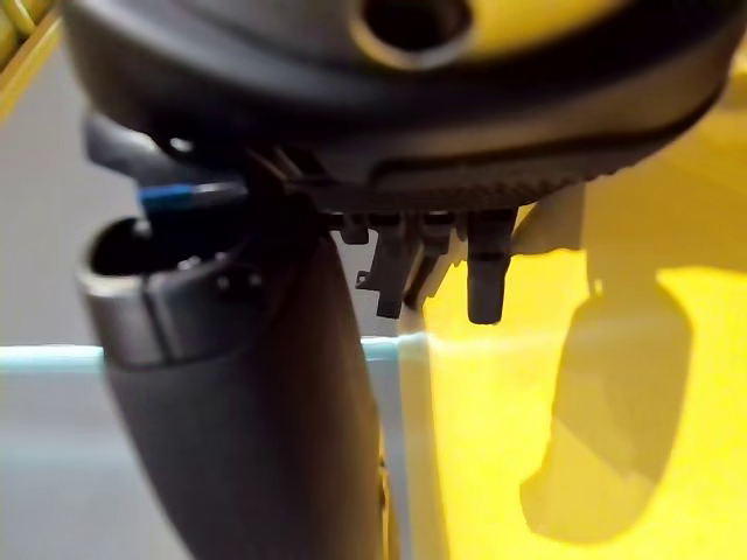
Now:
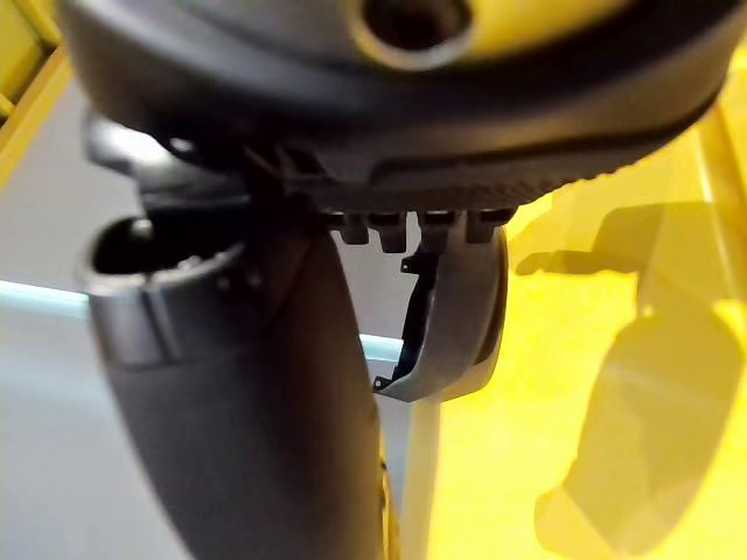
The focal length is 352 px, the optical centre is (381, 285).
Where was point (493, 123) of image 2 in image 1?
on the gripper
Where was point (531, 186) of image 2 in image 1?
on the gripper
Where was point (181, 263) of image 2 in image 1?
on the gripper
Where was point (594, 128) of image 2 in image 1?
on the gripper
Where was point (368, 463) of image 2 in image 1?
on the gripper
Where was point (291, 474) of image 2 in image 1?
on the gripper
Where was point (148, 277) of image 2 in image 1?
on the gripper
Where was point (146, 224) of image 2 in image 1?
on the gripper
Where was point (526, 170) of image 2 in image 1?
on the gripper
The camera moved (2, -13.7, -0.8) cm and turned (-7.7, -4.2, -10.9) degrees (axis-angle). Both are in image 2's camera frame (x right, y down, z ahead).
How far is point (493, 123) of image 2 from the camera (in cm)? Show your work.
Same point in image 1: it moves with the camera, so can't triangulate
Estimated depth ≈ 5.0 cm
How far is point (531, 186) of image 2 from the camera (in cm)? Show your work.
Same point in image 1: it moves with the camera, so can't triangulate
Estimated depth ≈ 6.6 cm
